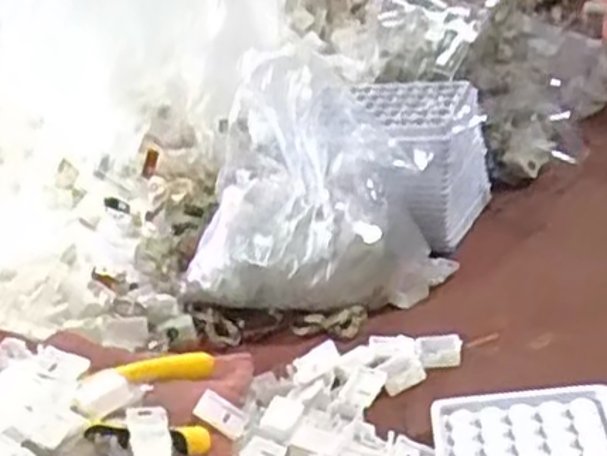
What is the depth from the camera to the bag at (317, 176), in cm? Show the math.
Edges: (216, 184), (489, 184)
Actual size across the view: about 18.9 cm
Apparent size = 489 - 216 = 273 px
Focal length: about 930 px
Distance = focal length * actual size / apparent size = 930 * 18.9 / 273 = 64.4 cm
